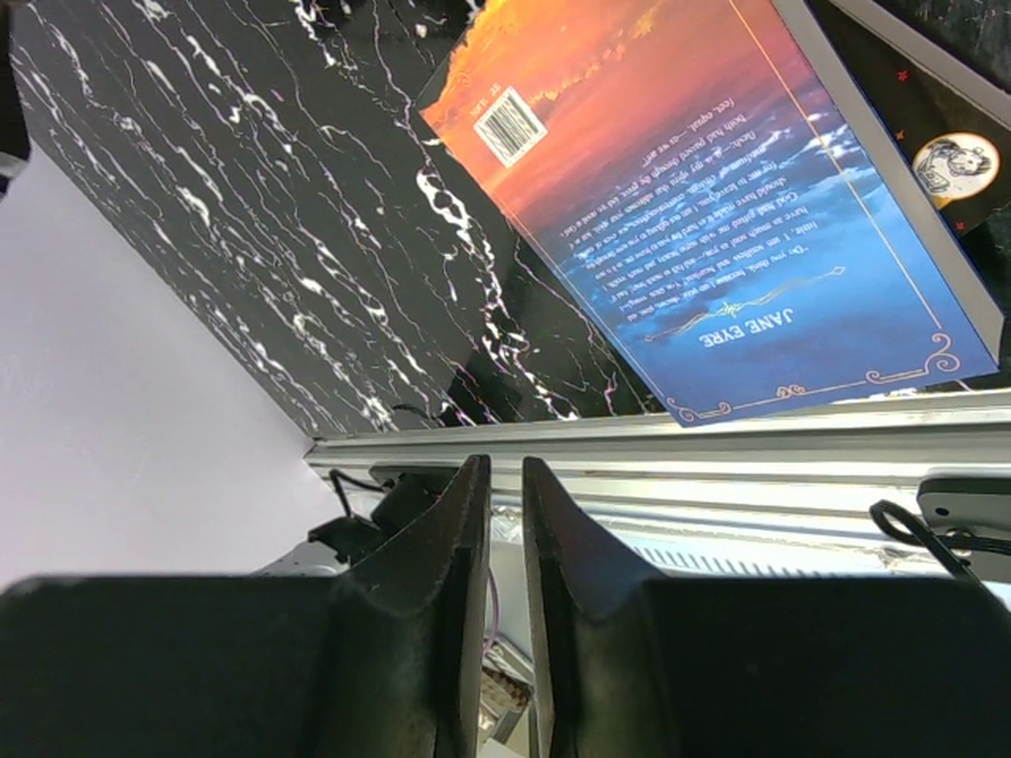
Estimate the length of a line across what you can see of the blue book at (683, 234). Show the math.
True span ≈ 14.3 cm
Opposite edges: (590, 313), (856, 89)
Apparent span = √((856 - 590)² + (313 - 89)²) = 348 px
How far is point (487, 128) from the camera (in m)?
0.26
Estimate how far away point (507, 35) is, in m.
0.23
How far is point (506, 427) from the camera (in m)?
0.52
